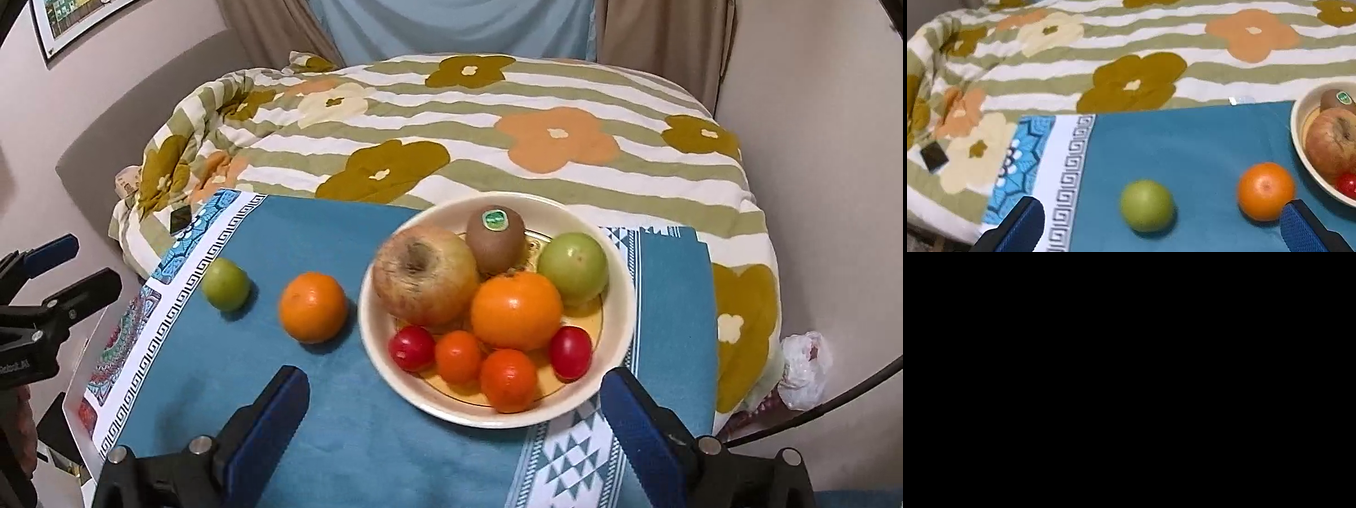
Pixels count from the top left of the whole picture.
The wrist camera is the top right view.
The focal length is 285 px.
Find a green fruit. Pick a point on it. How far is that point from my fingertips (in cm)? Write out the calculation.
Where the fingertips would meet: pixel (1162, 193), depth ≈ 13.1 cm
Green fruit: pixel (1147, 206), depth ≈ 24.7 cm
Ahead = object depth - fingertip depth = 24.7 - 13.1 = 11.6 cm
Right of the fingertips ≈ -1.4 cm
Down from the fingertips ≈ 4.3 cm
Straight-line distance = sqrt(ahead^2 + right^2 + down^2) = sqrt(11.6^2 + (-1.4)^2 + 4.3^2) = 12.5 cm
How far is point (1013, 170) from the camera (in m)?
0.344
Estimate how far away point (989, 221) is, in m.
0.293
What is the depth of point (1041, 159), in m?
0.354
